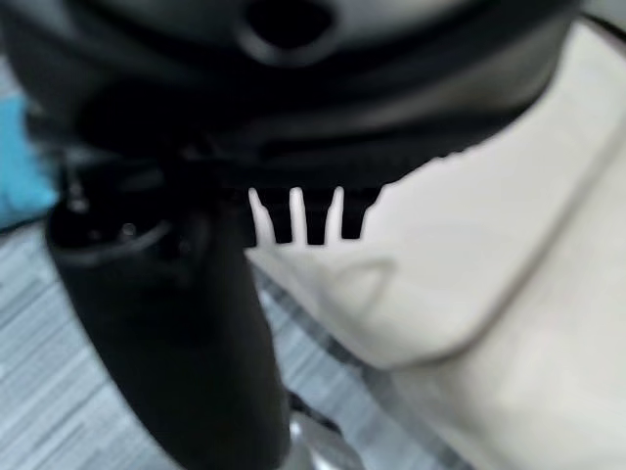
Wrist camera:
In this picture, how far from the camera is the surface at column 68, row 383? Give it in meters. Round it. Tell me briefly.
0.63 m, roughly.
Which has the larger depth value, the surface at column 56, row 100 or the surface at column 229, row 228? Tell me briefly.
The surface at column 229, row 228, I'd say.
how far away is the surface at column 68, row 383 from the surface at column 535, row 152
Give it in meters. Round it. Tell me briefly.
Around 0.88 m.
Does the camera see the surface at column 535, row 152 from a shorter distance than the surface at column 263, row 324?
No.
